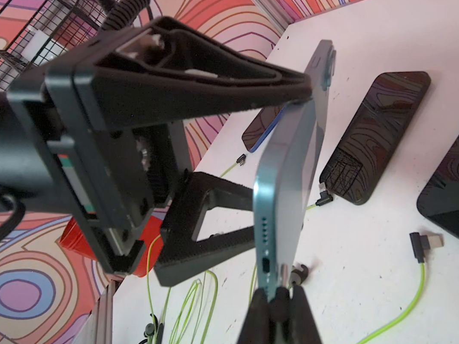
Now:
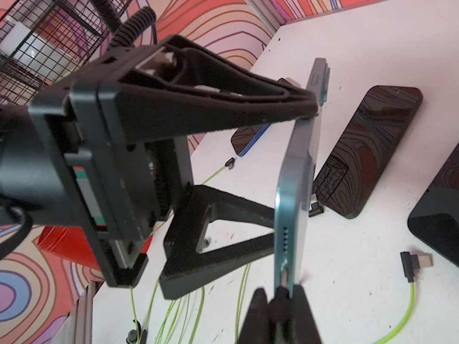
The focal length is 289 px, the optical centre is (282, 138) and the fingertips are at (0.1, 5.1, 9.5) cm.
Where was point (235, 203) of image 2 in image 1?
[232, 190]
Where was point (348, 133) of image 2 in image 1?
[360, 128]
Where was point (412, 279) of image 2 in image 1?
[422, 259]
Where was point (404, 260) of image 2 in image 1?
[413, 241]
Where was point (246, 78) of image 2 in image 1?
[238, 61]
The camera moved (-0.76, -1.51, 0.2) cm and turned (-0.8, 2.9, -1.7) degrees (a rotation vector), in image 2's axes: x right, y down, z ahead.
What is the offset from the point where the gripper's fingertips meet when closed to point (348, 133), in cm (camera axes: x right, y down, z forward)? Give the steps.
Match in image 1: (360, 128)
Lens distortion: small, but non-square pixels can throw off triangulation
Depth by eye ≈ 34.3 cm
Right of the camera ≈ 8.0 cm
Down from the camera ≈ -0.6 cm
Offset = (right, down, depth) - fingertips = (8.0, -0.6, 34.3) - (0.1, 5.1, 9.5) = (7.9, -5.7, 24.8) cm
Would the fingertips close on that exact spot? no
